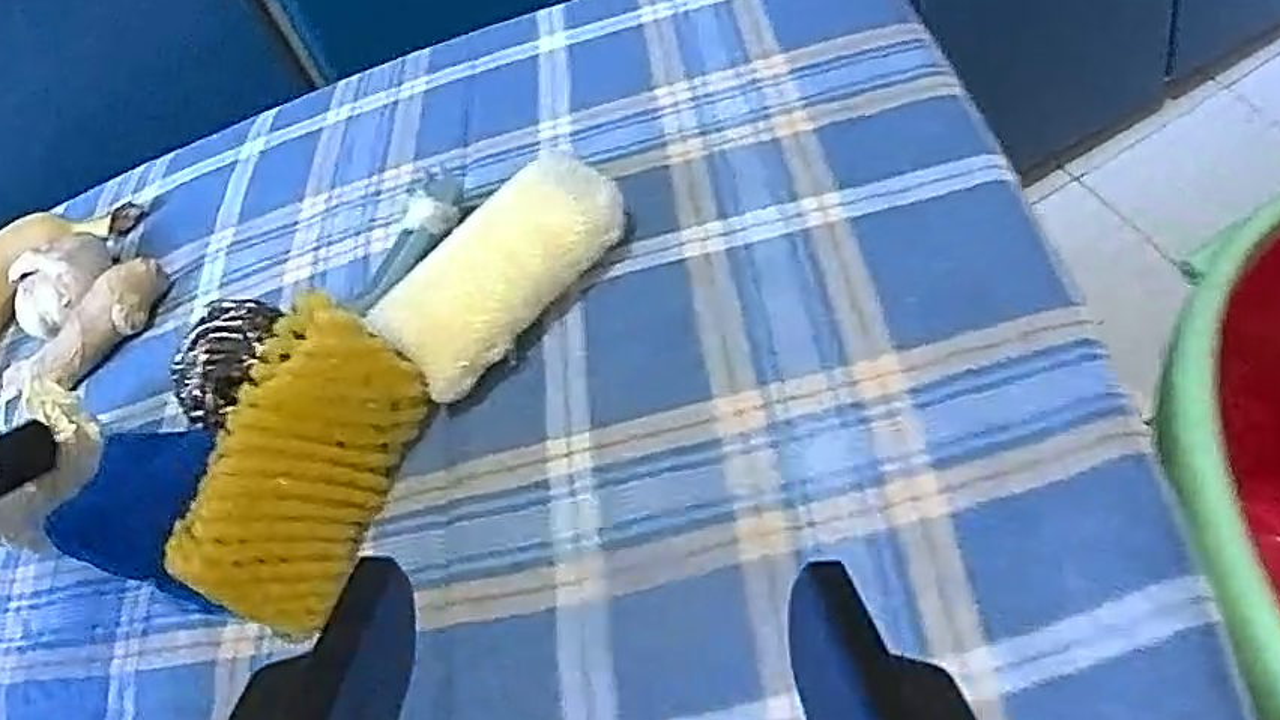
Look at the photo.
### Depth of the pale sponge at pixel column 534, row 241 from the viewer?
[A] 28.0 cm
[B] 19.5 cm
A

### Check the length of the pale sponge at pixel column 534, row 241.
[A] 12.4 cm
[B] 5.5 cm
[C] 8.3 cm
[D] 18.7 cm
C

